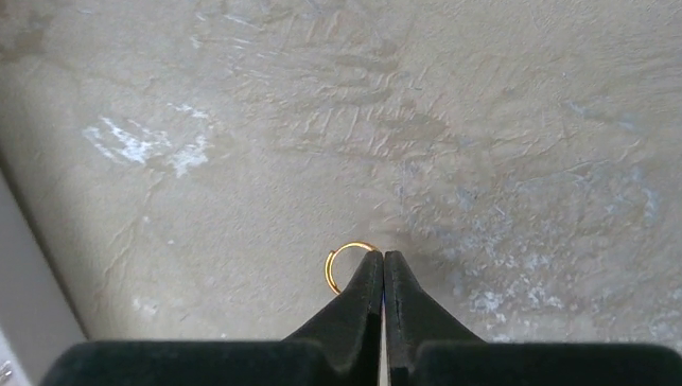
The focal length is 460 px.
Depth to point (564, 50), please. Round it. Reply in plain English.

Maybe 15 cm.

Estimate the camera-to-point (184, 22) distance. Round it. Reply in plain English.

I'd say 16 cm.

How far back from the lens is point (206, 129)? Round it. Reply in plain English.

17 cm or so.

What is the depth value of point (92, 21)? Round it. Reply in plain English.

Roughly 17 cm from the viewpoint.

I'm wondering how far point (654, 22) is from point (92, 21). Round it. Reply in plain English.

Around 19 cm.

